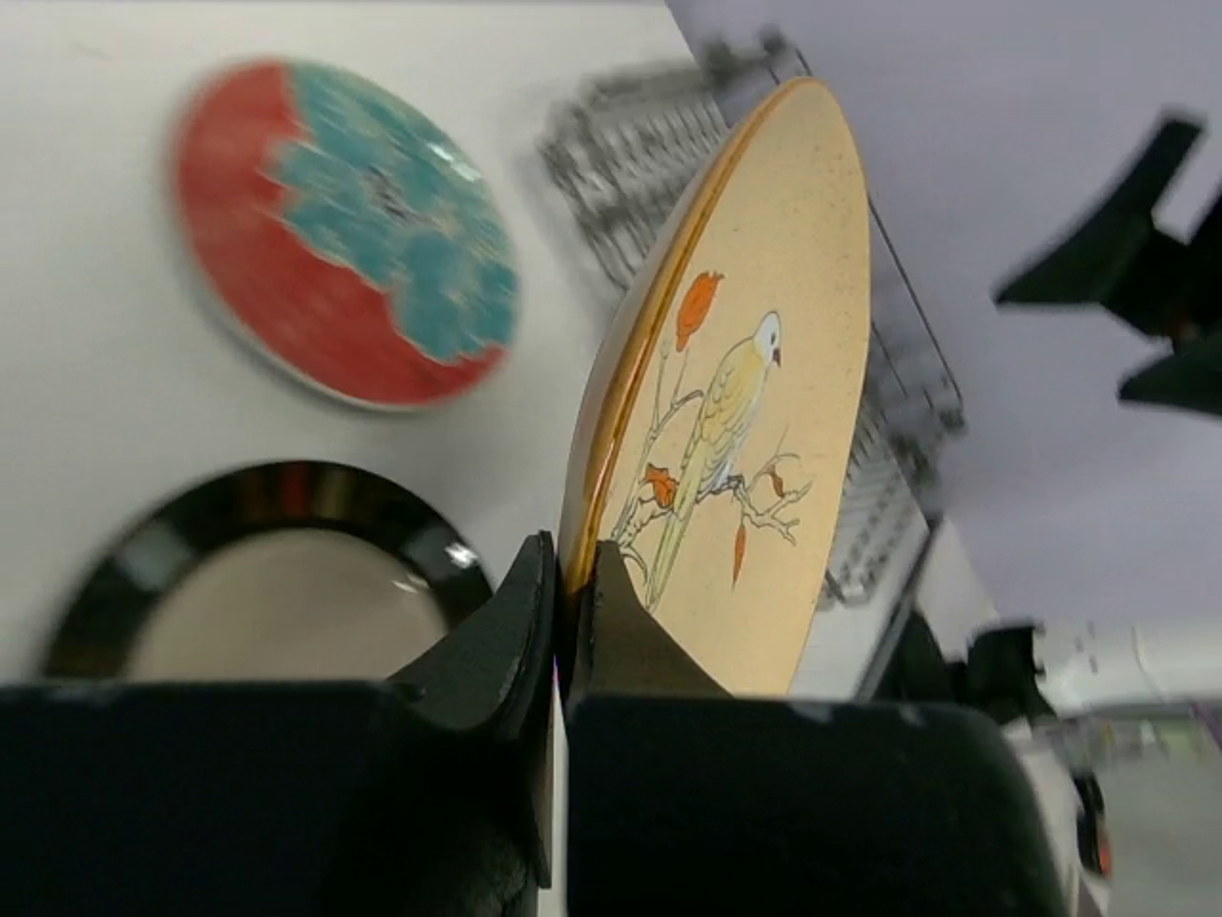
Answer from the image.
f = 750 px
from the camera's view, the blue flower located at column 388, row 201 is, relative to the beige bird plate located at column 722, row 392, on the left.
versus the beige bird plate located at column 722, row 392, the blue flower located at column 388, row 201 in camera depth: farther
